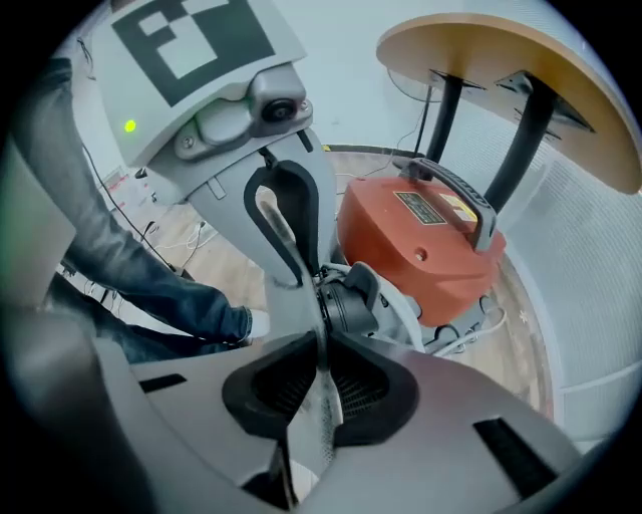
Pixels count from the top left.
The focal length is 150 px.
Operator: depth of the point at (321, 123)
A rough figure will do. Answer in a sentence.
Robot: The camera sees the point at (321, 123) at a depth of 130 centimeters.
Operator: If you stretched a string from the point at (195, 316) straight to the point at (268, 175), how long would it be? A rough figure will do. Answer in a sentence.
Robot: The distance from the point at (195, 316) to the point at (268, 175) is 40 centimeters.
Operator: which is nearer, the point at (404, 224) or the point at (418, 201)
Answer in a sentence.
Robot: For the point at (404, 224) versus the point at (418, 201), closer to the camera is the point at (404, 224).
Operator: Assess if the point at (268, 175) is at a larger distance from the camera than the point at (358, 299).
Robot: no
Operator: How far away from the viewer does the point at (195, 316) sit? A rough figure will do. Answer in a sentence.
Robot: From the lens, the point at (195, 316) is about 29 centimeters away.
